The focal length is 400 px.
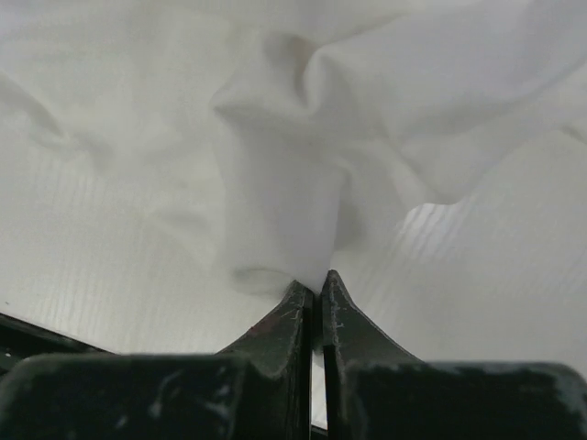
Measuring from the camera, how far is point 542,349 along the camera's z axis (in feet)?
0.58

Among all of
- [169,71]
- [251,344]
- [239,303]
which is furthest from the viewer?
[239,303]

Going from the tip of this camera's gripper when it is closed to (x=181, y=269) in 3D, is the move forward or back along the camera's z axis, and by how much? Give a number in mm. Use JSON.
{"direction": "forward", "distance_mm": 35}

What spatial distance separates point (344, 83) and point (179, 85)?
63 millimetres

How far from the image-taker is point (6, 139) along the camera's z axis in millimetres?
173

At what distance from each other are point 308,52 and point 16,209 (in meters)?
0.14

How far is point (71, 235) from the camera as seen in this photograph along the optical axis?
0.605 feet

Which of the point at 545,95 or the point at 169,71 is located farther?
the point at 169,71

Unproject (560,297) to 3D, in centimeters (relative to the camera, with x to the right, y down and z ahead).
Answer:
(12.0, 3.5, 16.7)

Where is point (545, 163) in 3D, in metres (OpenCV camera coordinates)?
(0.101, -0.023, 0.150)

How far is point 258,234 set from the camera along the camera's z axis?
164mm

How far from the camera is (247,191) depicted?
0.16 metres

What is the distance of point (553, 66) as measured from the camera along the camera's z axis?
126 millimetres

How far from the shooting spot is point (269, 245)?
0.539 ft

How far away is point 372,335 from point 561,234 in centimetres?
12.3

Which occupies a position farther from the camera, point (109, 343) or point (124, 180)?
point (109, 343)

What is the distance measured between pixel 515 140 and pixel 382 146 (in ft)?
0.17

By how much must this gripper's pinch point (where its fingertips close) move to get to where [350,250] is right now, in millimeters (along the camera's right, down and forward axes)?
(15, -8, 22)

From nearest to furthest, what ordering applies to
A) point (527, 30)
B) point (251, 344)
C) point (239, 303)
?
1. point (251, 344)
2. point (527, 30)
3. point (239, 303)

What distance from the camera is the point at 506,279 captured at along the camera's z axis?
6.57 inches

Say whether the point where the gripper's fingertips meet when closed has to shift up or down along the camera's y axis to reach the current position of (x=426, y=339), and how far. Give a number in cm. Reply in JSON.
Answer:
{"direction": "down", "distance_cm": 3.5}

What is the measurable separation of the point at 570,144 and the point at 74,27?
193mm

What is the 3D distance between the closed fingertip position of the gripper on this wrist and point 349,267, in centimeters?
2.9

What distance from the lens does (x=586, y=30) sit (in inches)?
4.78

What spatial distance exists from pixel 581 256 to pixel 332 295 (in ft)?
0.41

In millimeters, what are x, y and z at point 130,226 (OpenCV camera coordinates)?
(-70, 3, 179)

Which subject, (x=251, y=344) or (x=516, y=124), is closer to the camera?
(x=251, y=344)
